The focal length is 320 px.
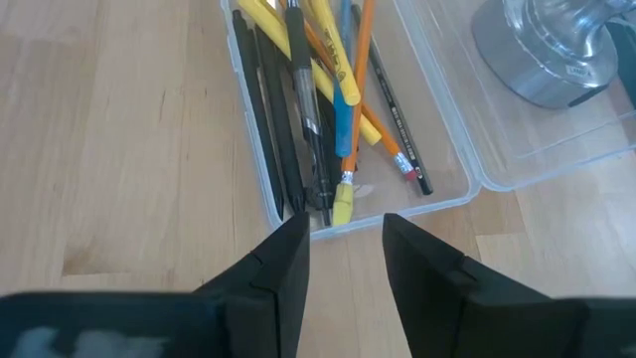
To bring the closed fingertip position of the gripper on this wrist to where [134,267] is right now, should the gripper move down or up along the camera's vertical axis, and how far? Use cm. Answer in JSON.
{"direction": "down", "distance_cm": 2.5}

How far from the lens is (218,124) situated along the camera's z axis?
200 millimetres

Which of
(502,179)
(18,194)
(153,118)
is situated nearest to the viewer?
(18,194)

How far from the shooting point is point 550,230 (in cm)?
24.2

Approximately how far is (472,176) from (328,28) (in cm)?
14.8

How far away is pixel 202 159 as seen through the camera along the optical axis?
0.620ft

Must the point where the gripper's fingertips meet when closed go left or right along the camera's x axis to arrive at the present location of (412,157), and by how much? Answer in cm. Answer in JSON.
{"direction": "right", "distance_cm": 5.5}

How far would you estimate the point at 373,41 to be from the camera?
267 mm

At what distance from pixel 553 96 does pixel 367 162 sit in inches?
7.62

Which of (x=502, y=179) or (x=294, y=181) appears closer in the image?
(x=294, y=181)

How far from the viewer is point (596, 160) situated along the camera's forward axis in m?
0.289

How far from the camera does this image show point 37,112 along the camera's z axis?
0.173m

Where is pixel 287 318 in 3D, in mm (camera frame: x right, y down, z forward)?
(-7, 31, 71)

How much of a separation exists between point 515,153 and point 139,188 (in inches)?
10.79

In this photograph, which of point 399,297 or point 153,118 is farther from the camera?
point 153,118

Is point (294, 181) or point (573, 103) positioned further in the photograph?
point (573, 103)

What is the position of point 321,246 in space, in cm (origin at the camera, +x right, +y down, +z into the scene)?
(0.1, 3.9, 18.8)

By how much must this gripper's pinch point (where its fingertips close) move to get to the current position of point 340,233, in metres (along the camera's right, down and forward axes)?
(0.002, 0.014, 0.085)

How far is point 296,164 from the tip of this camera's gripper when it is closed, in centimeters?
9.0

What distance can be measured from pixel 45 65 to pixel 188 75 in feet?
0.253

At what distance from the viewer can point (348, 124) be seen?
0.628 feet

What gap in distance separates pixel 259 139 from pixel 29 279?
0.129m

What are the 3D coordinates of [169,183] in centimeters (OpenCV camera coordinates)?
(-8.3, 0.2, 17.8)

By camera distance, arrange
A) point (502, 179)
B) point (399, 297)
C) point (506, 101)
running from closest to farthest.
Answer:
1. point (399, 297)
2. point (502, 179)
3. point (506, 101)

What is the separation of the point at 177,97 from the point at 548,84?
29.4cm

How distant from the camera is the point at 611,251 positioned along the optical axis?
0.251 metres

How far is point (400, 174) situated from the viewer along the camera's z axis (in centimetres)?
22.4
